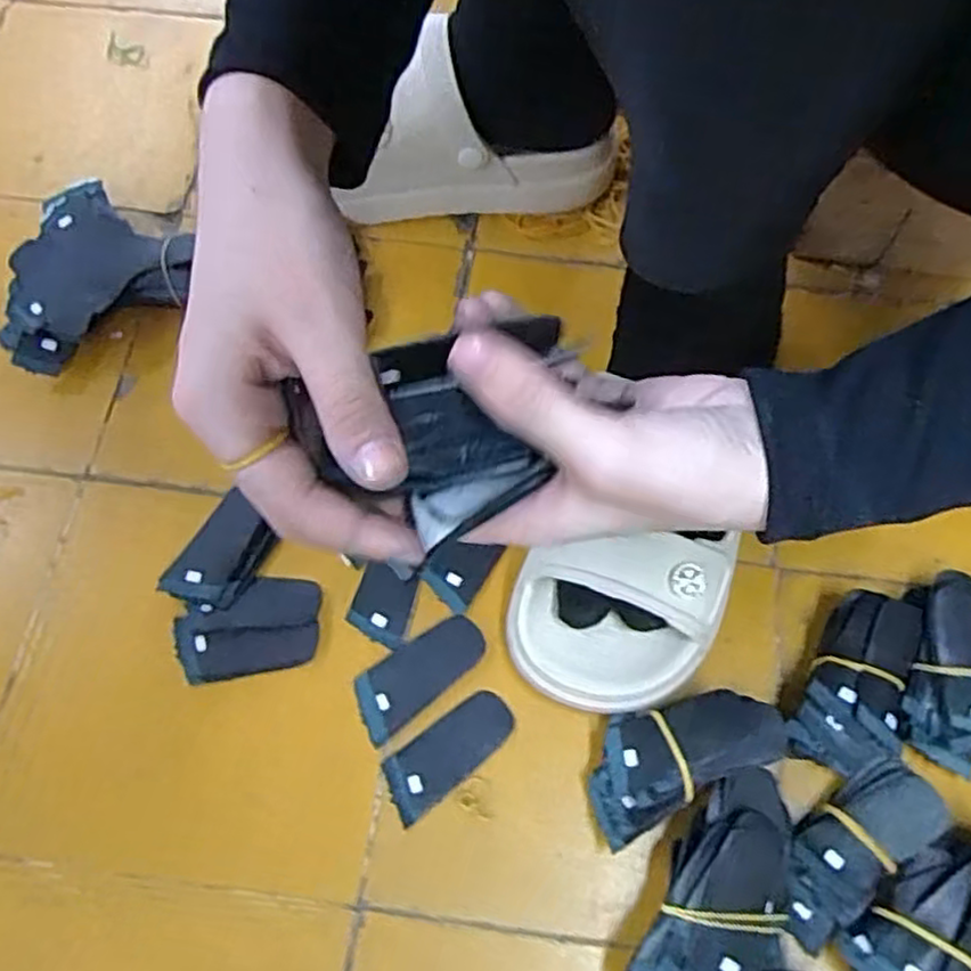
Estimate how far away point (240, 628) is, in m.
0.43
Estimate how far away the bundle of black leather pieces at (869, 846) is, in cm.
38.7
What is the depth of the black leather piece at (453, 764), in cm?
40.9
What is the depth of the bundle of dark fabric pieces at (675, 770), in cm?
39.8
